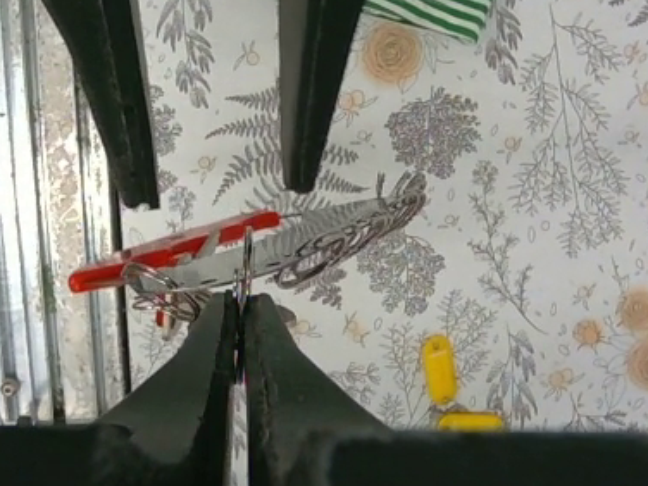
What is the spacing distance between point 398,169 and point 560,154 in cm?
11.1

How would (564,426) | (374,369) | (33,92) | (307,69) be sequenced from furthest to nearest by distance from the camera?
(374,369), (33,92), (307,69), (564,426)

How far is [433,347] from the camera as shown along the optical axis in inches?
18.77

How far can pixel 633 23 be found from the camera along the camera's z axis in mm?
463

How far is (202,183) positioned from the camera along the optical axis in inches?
17.10

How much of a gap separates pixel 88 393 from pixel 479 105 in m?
0.325

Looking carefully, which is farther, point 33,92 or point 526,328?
point 526,328

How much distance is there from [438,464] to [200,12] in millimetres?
421

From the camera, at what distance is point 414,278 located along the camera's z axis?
469 millimetres

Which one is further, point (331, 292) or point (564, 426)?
point (331, 292)

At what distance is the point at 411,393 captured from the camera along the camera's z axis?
483 millimetres

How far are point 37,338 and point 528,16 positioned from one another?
387 millimetres

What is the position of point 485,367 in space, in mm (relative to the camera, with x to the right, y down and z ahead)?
(111, 86, 488)

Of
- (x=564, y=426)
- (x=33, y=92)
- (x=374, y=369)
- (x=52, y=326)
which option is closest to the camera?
(x=564, y=426)

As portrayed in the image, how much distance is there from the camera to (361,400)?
0.478 m

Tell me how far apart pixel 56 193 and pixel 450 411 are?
308mm

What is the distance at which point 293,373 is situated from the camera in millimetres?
94

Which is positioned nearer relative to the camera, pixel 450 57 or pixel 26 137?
pixel 26 137

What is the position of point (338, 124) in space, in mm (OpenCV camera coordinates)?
(9, -77, 443)

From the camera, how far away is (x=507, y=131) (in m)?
0.462

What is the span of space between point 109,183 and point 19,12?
120 mm

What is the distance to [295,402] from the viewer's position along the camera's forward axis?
8.3 cm

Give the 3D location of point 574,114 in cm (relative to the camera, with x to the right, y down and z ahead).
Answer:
(16.6, -8.6, 46.7)
